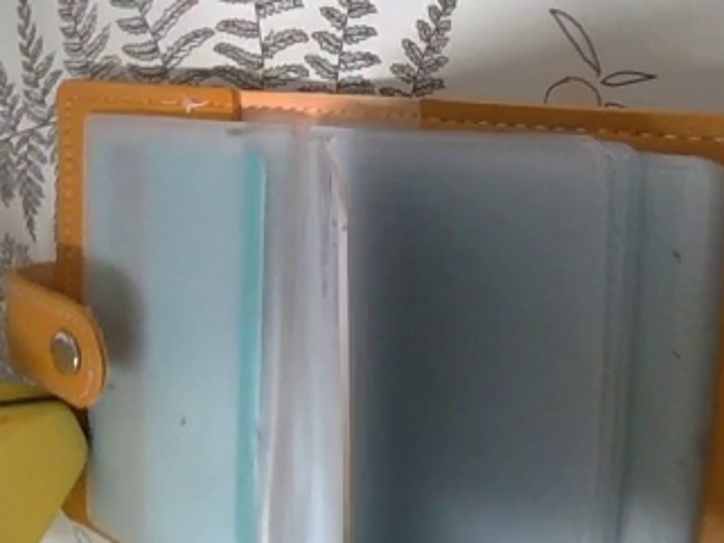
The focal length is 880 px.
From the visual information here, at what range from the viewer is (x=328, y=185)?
0.137 m

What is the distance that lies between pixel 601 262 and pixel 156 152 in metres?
0.094

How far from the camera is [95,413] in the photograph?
19.0cm

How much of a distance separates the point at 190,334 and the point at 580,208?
8.5 centimetres

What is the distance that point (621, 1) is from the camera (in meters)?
0.120

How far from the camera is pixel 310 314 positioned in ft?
0.469

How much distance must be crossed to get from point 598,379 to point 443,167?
3.5cm

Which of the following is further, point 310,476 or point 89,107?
point 89,107

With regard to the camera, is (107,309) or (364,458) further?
(107,309)

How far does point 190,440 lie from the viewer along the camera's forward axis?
0.169 m

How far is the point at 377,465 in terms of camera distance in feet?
0.444

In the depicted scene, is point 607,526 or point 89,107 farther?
point 89,107

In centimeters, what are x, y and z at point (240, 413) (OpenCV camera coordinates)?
(-2.2, 2.6, 15.9)

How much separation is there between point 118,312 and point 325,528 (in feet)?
0.220

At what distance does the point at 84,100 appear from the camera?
0.191m

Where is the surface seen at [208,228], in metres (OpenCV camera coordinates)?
(-0.028, -0.008, 0.160)

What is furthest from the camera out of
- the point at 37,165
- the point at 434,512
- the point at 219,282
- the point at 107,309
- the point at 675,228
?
the point at 37,165

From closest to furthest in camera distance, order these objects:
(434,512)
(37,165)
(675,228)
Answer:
(675,228), (434,512), (37,165)

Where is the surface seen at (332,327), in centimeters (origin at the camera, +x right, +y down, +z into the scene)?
(-0.5, 0.9, 13.9)

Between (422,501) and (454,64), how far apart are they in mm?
67

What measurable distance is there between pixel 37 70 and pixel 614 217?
0.153 m

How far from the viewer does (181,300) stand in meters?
0.167

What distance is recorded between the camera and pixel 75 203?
19.3cm
